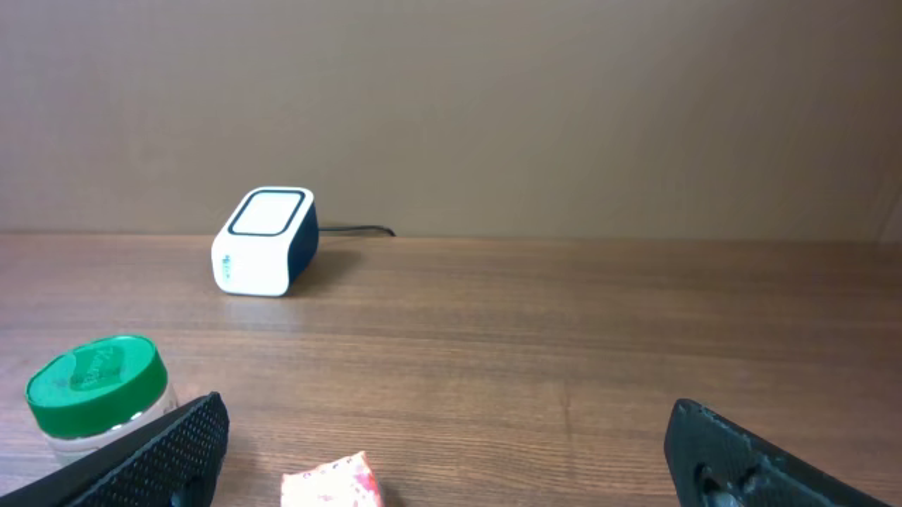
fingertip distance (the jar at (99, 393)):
25.1 centimetres
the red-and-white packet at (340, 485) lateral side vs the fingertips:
left
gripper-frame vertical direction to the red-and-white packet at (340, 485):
down
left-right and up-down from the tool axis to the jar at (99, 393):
19.3 centimetres left; 10.4 centimetres down
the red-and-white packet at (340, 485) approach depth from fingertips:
10.5 centimetres
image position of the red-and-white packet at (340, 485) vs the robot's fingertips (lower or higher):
lower
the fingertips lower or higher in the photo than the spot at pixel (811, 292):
lower
